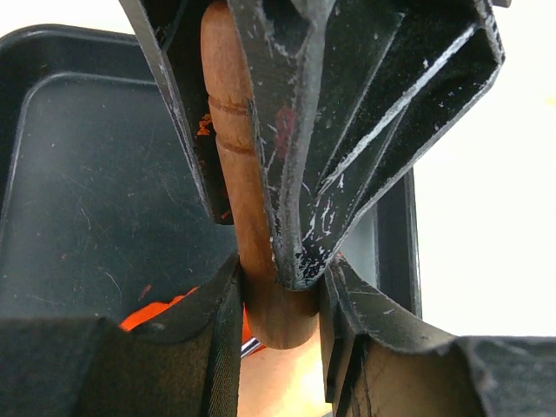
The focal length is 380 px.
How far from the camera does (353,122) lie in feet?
0.28

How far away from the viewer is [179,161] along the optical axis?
0.22 meters

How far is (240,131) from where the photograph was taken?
0.09m

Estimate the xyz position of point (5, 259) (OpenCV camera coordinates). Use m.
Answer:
(-0.141, 0.026, 0.196)

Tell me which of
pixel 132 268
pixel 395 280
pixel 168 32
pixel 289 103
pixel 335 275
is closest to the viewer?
pixel 289 103

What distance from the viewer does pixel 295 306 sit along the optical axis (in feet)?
0.41

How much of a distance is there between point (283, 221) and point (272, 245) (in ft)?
0.05

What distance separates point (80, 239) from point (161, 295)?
0.05m

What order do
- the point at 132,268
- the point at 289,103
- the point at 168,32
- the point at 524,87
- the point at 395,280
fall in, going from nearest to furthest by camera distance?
the point at 289,103, the point at 168,32, the point at 132,268, the point at 395,280, the point at 524,87

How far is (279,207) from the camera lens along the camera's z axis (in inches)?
3.48

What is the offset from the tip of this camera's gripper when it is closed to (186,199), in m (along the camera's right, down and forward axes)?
(-0.057, -0.025, 0.071)

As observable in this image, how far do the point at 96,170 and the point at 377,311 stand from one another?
18.6 centimetres

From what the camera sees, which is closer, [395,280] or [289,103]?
[289,103]

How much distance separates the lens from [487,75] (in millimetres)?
89

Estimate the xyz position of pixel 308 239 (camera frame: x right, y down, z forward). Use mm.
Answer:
(8, 8, 99)

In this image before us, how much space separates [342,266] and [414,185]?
0.15 m

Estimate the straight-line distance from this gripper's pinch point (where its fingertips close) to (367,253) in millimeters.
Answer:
100

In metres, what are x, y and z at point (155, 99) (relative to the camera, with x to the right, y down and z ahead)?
(-0.075, -0.066, 0.230)

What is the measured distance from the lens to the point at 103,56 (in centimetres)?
21.8

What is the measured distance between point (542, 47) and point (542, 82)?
1.31 inches

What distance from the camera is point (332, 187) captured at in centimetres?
9.5

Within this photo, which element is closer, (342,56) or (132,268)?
(342,56)

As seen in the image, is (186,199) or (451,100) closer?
(451,100)

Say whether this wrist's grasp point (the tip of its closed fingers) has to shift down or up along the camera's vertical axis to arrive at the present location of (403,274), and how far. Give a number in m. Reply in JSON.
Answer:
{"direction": "down", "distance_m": 0.020}

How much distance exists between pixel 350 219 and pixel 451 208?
178 millimetres

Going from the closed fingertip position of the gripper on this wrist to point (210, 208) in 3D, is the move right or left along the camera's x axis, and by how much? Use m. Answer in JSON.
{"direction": "left", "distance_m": 0.026}

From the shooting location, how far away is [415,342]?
41 mm
